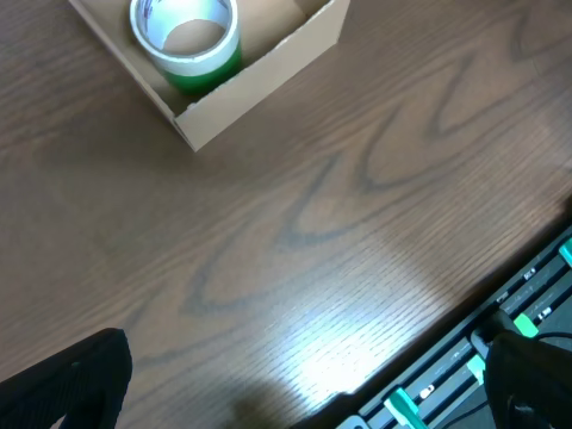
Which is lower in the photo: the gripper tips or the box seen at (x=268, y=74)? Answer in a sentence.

In the photo, the gripper tips appear lower than the box seen at (x=268, y=74).

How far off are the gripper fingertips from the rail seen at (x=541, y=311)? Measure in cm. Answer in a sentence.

The straight-line distance between the gripper tips and the rail seen at (x=541, y=311) is 37.7 cm.

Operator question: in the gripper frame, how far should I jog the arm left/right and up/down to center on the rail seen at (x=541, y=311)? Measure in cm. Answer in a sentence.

To center the rail seen at (x=541, y=311) on the tool axis, the gripper moves 23.5 cm to the right and 18.2 cm down.

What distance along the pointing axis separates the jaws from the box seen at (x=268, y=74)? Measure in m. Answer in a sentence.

The approach depth from the fingertips to the box seen at (x=268, y=74) is about 0.300 m.

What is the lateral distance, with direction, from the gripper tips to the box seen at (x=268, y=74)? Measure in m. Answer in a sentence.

The horizontal offset in the image from the tool tip to the box seen at (x=268, y=74) is 0.033 m to the left.

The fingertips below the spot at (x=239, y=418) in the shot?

No.

